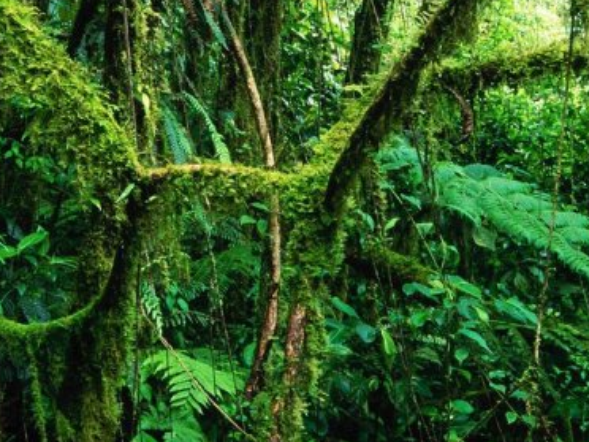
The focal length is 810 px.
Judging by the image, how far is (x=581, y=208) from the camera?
152 inches

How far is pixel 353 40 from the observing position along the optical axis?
3169mm

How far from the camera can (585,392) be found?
115 inches

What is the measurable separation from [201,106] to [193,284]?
73cm

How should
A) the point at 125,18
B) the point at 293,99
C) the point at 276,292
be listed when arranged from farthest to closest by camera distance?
the point at 293,99
the point at 276,292
the point at 125,18

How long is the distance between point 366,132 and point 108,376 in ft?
2.16

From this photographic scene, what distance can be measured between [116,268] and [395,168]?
1.99 m

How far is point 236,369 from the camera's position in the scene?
255 cm

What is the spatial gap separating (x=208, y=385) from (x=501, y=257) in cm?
165

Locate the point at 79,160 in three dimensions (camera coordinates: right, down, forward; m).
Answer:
(-0.36, -0.10, 1.32)

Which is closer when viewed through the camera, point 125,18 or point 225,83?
point 125,18

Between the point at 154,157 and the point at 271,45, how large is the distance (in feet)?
4.23

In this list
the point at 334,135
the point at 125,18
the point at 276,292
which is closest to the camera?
the point at 334,135

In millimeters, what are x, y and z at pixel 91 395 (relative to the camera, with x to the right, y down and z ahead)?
(-366, 311, 1457)

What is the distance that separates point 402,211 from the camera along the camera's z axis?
3.12 meters

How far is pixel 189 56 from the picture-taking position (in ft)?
7.99

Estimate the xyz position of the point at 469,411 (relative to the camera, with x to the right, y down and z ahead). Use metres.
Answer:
(0.56, 0.61, 2.73)

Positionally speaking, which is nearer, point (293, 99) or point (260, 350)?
point (260, 350)

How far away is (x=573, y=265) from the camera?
267cm

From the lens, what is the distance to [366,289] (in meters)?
2.94

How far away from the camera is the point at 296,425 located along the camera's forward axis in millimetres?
1413

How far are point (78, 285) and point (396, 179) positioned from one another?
2016mm

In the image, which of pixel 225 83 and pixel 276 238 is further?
pixel 225 83
